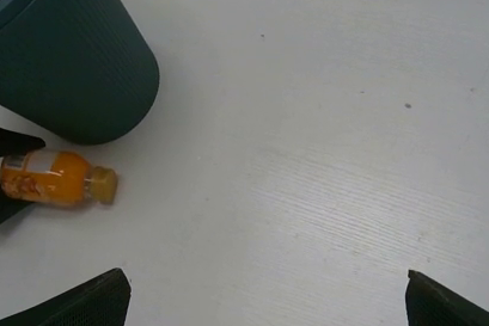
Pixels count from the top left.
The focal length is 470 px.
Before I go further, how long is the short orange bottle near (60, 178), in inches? 5.2 in
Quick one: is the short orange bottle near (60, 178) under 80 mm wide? Yep
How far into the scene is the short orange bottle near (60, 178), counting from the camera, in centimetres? 53.3 cm
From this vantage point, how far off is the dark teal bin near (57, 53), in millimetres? 424 mm
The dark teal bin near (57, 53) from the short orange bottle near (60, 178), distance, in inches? 6.2 in
